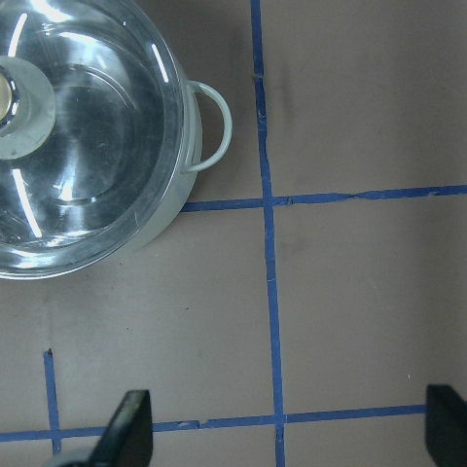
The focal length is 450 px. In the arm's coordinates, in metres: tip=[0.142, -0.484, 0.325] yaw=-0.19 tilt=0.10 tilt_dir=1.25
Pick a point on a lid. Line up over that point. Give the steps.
Lid: at (85, 176)
Where the gripper would land: (261, 288)
Offset right in the picture ≈ -0.155 m
Offset up in the picture ≈ 0.112 m
Picture right, in the arm's axes = (cos(yaw), sin(yaw)) = (cos(-0.19), sin(-0.19)) = (0.982, -0.189)
Picture up, in the arm's axes = (-sin(yaw), cos(yaw)) = (0.189, 0.982)
Move = offset right · picture right + offset up · picture up = -0.155 · (0.982, -0.189) + 0.112 · (0.189, 0.982) = (-0.131, 0.139) m
New position = tip + move = (0.142, -0.484) + (-0.131, 0.139) = (0.011, -0.345) m
Length of the move = √((-0.131)² + 0.139²) = 0.191 m
Lined up already (within 0.02 m)? 0.191 ≥ 0.02, so no
